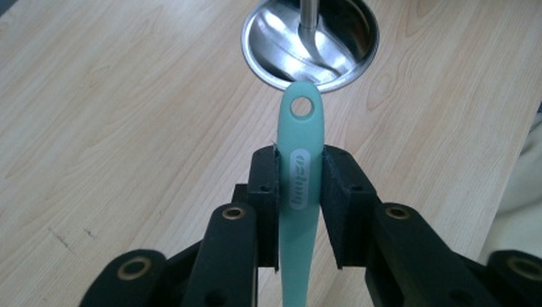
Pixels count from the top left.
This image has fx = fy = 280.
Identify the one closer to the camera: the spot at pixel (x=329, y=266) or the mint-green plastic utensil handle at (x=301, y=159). mint-green plastic utensil handle at (x=301, y=159)
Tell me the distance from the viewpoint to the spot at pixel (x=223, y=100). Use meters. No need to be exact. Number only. 0.29
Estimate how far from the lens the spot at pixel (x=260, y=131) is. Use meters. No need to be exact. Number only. 0.27
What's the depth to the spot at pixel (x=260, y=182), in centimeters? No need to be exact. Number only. 8
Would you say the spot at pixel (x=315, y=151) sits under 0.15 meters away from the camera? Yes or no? yes
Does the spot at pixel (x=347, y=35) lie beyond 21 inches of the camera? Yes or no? no
